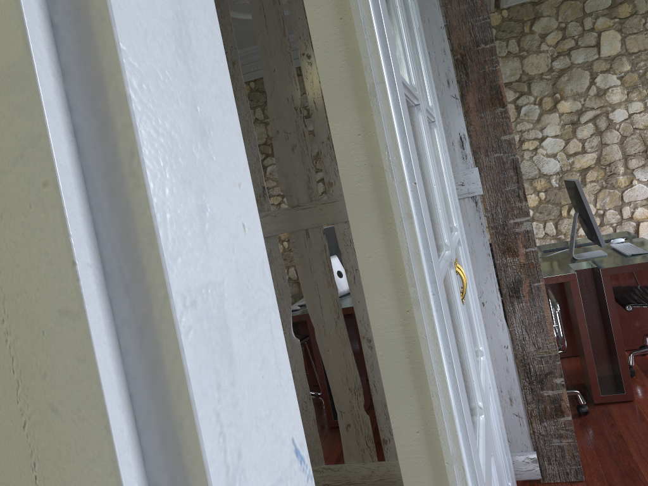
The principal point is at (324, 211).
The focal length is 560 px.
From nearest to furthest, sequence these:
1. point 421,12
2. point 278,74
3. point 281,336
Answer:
point 281,336
point 421,12
point 278,74

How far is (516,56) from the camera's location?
502cm

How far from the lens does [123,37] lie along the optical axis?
0.67 ft

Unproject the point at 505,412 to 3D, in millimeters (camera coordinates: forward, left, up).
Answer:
(2448, -795, -876)

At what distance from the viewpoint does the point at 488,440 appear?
1468 mm

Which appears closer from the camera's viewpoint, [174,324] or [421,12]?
[174,324]

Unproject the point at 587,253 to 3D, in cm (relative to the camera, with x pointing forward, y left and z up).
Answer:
(351, -165, -26)

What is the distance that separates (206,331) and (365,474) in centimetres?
270

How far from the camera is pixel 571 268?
3181mm

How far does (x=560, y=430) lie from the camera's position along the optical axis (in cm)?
238

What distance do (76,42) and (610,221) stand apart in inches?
211

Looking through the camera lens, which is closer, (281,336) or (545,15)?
(281,336)

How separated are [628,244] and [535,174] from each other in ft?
5.33

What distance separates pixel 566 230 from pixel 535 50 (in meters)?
1.62

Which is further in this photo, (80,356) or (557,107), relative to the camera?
(557,107)

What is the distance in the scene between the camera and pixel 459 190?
2.43 m

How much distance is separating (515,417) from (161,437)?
2.54 m

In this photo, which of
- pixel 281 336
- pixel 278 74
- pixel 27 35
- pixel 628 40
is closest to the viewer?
pixel 27 35

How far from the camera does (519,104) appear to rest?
5036 millimetres

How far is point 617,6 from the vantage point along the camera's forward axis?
477cm

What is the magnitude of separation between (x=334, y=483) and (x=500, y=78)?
201 cm

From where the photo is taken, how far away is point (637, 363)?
352 cm

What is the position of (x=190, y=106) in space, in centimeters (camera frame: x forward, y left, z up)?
(24, 6, 5)
